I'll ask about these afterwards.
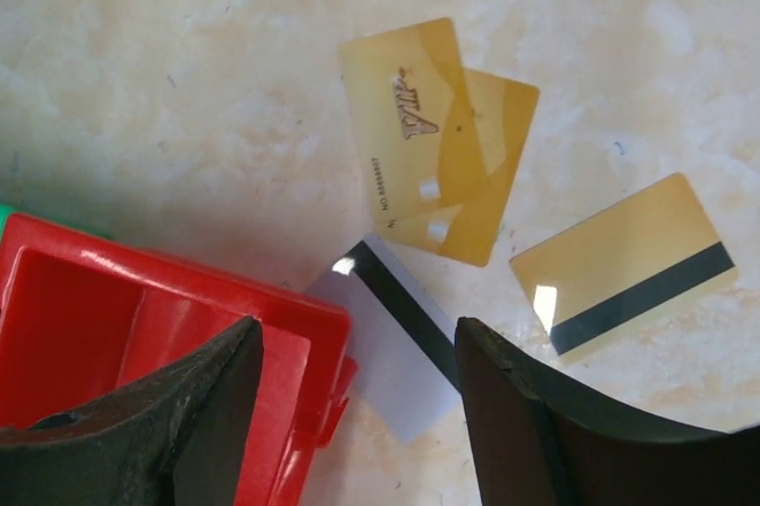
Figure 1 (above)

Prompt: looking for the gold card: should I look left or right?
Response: right

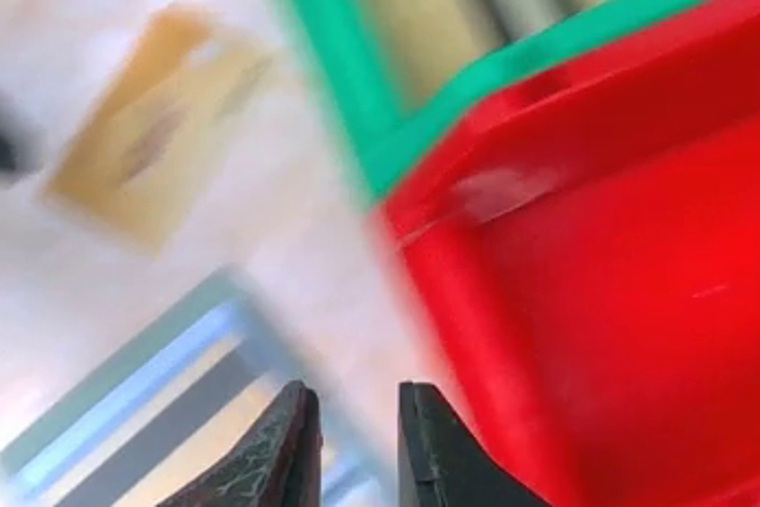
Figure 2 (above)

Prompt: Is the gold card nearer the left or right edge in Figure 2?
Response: left

